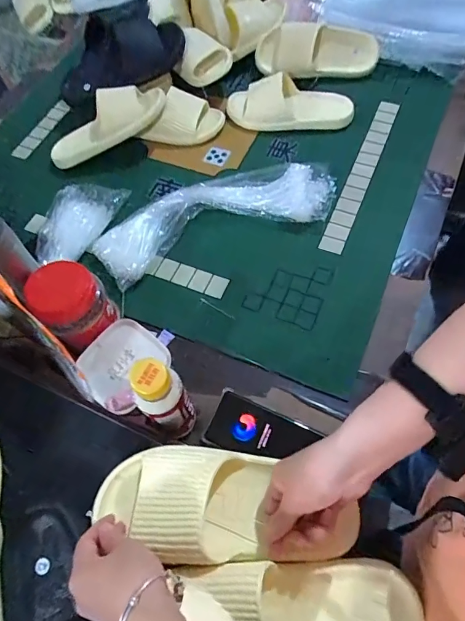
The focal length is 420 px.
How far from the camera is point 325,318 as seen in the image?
64.8 centimetres

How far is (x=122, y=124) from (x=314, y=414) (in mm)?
643

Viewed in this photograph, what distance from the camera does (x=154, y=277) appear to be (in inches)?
27.50

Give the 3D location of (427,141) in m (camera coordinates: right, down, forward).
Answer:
(0.457, -0.395, 0.974)

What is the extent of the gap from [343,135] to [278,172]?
193mm

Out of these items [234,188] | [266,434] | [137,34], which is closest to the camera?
[266,434]

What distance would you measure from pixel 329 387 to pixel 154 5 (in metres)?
0.864

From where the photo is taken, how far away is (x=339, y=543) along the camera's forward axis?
0.401 m

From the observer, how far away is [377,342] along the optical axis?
623 mm

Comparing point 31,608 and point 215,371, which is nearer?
point 31,608

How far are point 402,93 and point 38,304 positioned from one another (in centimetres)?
83.7

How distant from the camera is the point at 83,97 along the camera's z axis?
2.806ft

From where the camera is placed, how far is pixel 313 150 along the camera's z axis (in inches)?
31.72

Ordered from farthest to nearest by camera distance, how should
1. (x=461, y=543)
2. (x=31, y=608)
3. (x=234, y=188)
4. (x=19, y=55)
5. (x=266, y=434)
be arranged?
1. (x=19, y=55)
2. (x=234, y=188)
3. (x=266, y=434)
4. (x=31, y=608)
5. (x=461, y=543)

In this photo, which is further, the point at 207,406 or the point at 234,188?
the point at 234,188

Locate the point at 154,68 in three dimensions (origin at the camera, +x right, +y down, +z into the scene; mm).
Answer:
(-167, -515, 889)

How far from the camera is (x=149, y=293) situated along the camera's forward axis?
68.1cm

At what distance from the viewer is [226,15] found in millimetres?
852

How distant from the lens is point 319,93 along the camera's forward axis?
2.757 ft

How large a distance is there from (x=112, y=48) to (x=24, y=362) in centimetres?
70.3

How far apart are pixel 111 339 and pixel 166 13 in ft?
2.454

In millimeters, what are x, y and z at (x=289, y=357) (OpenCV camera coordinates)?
(84, 69, 618)

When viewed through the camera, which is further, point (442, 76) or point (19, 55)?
point (19, 55)
